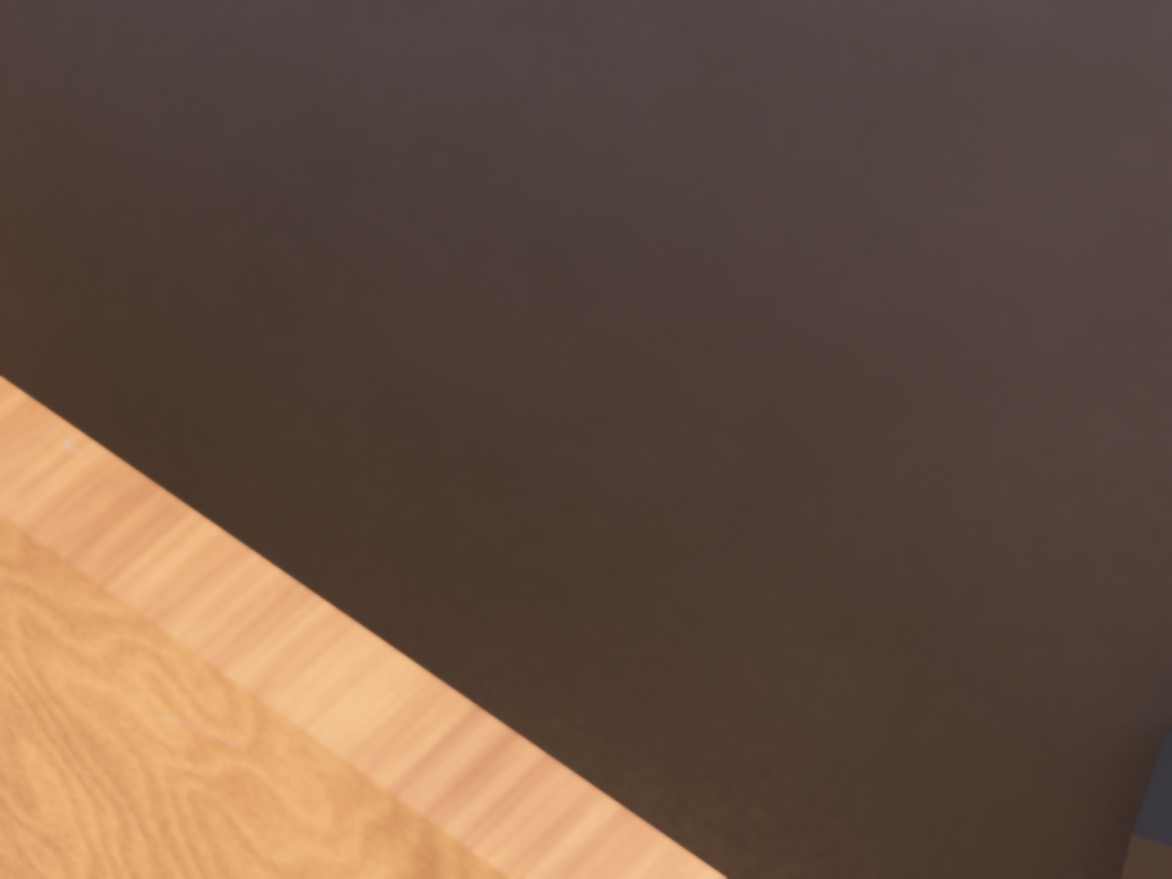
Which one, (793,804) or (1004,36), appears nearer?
(1004,36)

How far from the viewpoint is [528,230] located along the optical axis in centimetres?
57.0

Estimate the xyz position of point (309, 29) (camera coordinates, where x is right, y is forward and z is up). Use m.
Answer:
(-0.048, 0.554, 0.071)

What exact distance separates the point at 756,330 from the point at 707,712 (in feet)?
0.394

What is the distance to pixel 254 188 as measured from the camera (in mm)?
591

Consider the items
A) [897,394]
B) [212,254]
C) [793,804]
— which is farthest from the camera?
[793,804]

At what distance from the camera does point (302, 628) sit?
0.488m

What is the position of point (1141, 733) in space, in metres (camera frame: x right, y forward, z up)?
(0.106, 0.609, -0.056)

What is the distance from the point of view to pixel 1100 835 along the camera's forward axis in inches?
25.13

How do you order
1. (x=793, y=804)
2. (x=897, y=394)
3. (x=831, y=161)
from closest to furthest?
1. (x=831, y=161)
2. (x=897, y=394)
3. (x=793, y=804)

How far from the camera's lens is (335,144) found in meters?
0.573

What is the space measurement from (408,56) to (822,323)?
0.282ft

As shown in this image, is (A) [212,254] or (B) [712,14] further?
(A) [212,254]

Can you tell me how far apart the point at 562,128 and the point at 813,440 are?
0.079 m

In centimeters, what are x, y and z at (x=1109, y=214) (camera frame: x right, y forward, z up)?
(8.5, 51.3, 3.6)

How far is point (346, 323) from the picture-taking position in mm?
610

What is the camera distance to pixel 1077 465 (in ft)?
1.838

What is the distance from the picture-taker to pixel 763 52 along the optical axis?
51.6 cm

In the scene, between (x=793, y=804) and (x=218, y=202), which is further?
(x=793, y=804)

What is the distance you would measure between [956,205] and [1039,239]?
1.5cm

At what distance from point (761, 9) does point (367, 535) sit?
0.189 metres

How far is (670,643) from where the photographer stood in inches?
25.45
